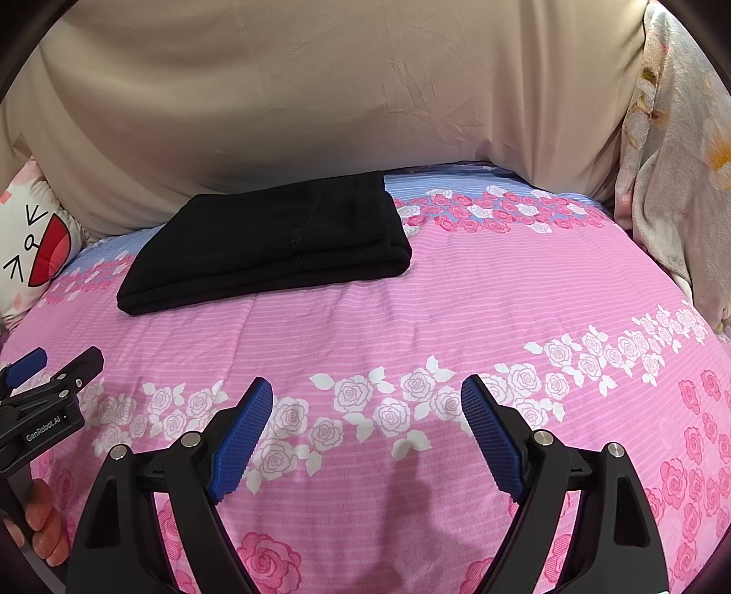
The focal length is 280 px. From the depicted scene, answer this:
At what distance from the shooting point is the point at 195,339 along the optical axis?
205 millimetres

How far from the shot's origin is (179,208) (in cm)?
42.8

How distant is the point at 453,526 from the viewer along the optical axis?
0.098 meters

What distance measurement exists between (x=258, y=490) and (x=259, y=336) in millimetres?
116

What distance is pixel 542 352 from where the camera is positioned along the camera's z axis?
167 millimetres

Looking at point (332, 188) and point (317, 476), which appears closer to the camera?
point (317, 476)

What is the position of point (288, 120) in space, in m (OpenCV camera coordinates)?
(-0.103, -0.250, 0.311)

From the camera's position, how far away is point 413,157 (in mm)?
409

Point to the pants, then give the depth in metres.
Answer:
(270, 247), 0.221 metres

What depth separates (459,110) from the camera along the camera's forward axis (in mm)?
330

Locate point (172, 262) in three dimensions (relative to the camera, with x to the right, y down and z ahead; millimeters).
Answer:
(-197, -44, 236)

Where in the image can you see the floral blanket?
[676,183]

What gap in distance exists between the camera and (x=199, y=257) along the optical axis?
0.762ft

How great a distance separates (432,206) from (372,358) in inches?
10.32

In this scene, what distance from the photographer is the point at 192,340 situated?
20.4cm

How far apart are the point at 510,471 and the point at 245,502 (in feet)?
0.414

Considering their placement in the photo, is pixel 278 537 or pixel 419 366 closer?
pixel 278 537

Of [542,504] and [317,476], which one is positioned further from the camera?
[317,476]

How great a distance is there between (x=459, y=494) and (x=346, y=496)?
5.6 cm
